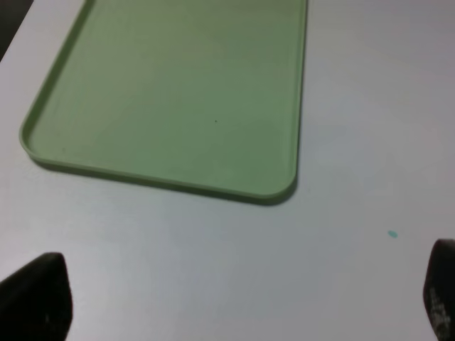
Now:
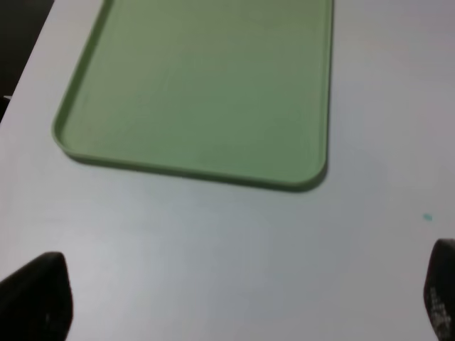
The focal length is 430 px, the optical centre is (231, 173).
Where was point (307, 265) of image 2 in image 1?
[275, 277]
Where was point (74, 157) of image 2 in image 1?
[42, 163]
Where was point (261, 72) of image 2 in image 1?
[235, 89]
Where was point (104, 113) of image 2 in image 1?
[75, 120]
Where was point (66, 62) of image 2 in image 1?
[39, 69]
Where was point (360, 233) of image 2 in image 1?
[327, 247]
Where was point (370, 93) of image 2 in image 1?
[338, 114]
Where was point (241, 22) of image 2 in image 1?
[217, 41]
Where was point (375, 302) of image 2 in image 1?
[340, 315]
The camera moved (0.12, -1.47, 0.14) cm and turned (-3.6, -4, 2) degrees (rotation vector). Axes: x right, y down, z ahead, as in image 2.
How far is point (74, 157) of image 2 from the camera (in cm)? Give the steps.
In image 1: (42, 163)
Lens distortion: small
With the camera's turn undone = (42, 163) rotated by (3.6, 4, -2) degrees = (76, 142)
Disparity in y = 142 - 157 = -15 px
Pixels from centre = 142 - 173 = -31 px
Depth = (focal length * move down - pixels from centre * move ahead) / disparity = (430 * (-1.47) - (-31) * 0.14) / (-15) = (-632.1 - (-4.34)) / (-15) = -627.76 / (-15) = 41.9 cm
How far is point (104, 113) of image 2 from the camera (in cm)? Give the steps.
In image 1: (75, 120)
Lens distortion: small
With the camera's turn undone = (75, 120) rotated by (3.6, 4, -2) degrees = (105, 99)
Disparity in y = 99 - 113 = -14 px
Pixels from centre = 99 - 173 = -74 px
Depth = (focal length * move down - pixels from centre * move ahead) / disparity = (430 * (-1.47) - (-74) * 0.14) / (-14) = (-632.1 - (-10.36)) / (-14) = -621.74 / (-14) = 44.4 cm
